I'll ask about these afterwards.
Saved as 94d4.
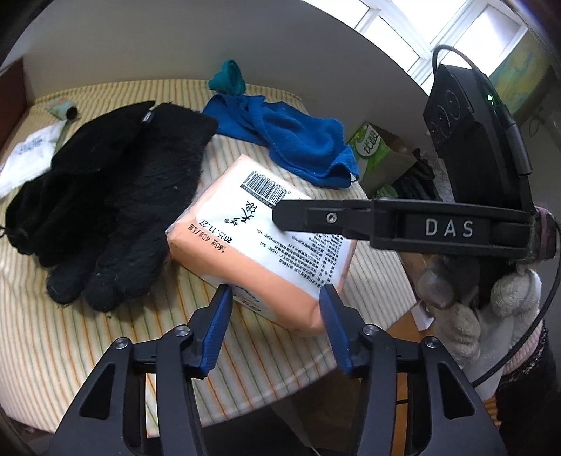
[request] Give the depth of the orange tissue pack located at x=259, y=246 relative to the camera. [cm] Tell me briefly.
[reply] Roughly 12.1 cm from the viewpoint.
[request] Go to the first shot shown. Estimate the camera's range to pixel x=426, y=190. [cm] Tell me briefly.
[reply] Approximately 62.5 cm.
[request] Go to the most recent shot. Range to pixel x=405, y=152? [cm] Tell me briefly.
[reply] It's 58.2 cm away.
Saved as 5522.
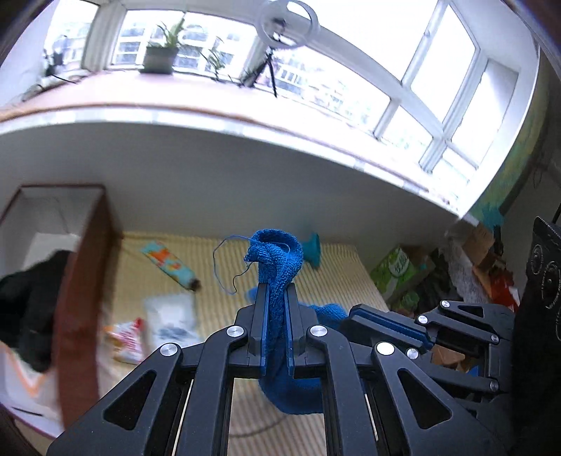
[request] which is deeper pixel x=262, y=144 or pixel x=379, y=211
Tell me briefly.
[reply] Pixel x=379, y=211 is farther.
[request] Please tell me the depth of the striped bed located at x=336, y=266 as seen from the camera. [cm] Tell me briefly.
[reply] Approximately 43.9 cm.
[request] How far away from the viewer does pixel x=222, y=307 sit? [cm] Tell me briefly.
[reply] Approximately 28.7 cm.
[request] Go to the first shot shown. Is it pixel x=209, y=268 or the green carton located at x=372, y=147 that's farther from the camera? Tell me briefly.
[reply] the green carton located at x=372, y=147
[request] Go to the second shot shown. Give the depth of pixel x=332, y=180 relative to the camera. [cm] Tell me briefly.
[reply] 34.9 cm from the camera.
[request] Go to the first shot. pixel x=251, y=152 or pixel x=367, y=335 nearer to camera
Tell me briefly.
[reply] That would be pixel x=367, y=335.
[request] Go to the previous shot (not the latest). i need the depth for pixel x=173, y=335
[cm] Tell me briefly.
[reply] Its depth is about 7.0 cm.
